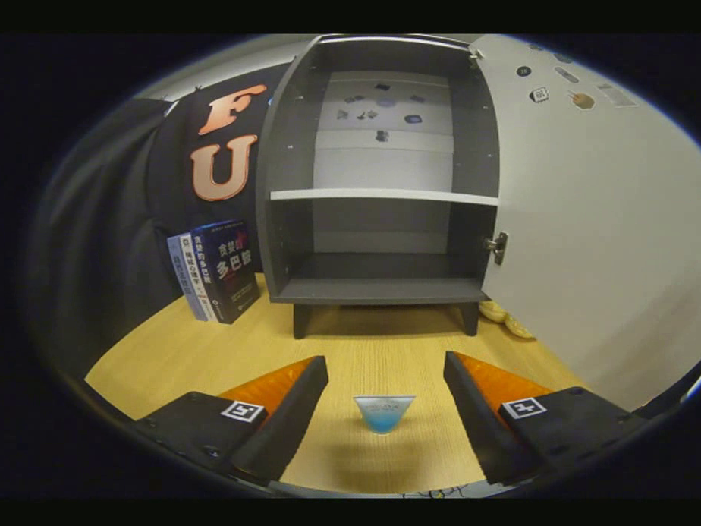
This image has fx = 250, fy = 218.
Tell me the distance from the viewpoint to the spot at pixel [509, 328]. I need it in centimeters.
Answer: 46.2 cm
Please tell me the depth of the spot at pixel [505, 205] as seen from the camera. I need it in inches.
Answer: 13.8 in
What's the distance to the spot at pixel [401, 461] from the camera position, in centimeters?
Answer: 20.7 cm
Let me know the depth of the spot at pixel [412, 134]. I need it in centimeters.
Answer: 59.1 cm
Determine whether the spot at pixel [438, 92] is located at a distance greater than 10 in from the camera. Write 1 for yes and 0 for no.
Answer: 1
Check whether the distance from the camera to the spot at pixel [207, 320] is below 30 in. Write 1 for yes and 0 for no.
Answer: 1
